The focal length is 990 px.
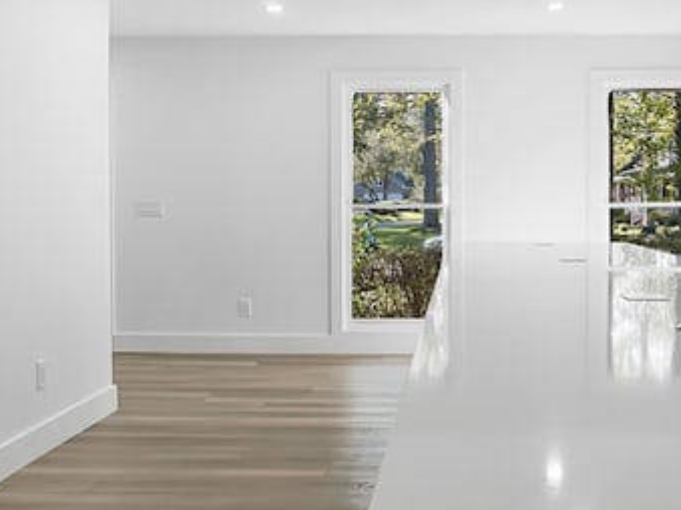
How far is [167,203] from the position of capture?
7646 mm

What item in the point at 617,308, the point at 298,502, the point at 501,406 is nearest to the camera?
the point at 501,406

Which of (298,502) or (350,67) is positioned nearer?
(298,502)

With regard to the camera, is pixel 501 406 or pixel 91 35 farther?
pixel 91 35

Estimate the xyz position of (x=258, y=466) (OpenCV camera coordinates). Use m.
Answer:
(-0.35, 0.91, 4.36)

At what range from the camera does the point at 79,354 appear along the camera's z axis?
5.09 meters

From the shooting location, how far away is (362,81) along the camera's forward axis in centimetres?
746

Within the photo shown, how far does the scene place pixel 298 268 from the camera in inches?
296

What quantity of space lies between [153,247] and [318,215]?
1.28 meters

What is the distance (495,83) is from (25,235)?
399cm

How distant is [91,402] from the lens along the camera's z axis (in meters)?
5.24

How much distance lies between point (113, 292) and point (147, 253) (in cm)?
40

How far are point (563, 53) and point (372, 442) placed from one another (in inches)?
149

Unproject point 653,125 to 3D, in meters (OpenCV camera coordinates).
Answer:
(2.36, -0.98, 7.23)

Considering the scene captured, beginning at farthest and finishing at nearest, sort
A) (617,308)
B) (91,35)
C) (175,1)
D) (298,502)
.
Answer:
(175,1), (91,35), (298,502), (617,308)

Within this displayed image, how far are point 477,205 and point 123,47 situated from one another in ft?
9.58

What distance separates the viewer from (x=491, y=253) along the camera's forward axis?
449cm

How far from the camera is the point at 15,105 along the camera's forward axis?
430cm

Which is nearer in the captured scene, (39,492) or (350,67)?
(39,492)

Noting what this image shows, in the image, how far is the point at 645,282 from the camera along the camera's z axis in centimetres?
289

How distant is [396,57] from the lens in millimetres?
7385

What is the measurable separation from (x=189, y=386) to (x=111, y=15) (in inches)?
99.7

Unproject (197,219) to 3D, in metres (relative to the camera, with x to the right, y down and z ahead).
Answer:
(-1.06, -0.27, 7.61)
